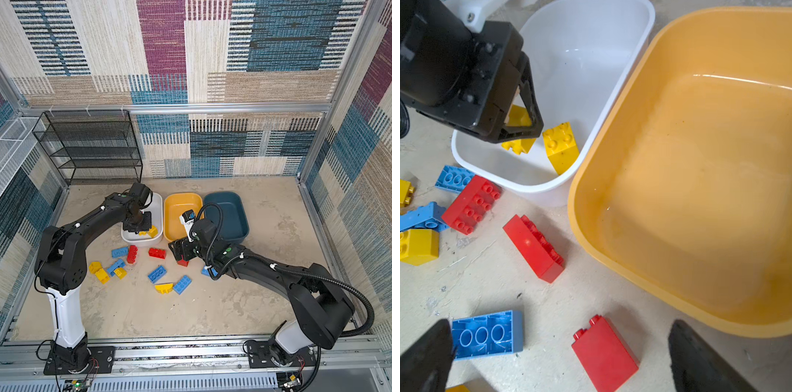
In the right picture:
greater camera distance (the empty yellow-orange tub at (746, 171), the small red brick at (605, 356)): the empty yellow-orange tub
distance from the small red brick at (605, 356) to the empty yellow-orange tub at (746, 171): 19.4 centimetres
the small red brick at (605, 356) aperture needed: 3.5 centimetres
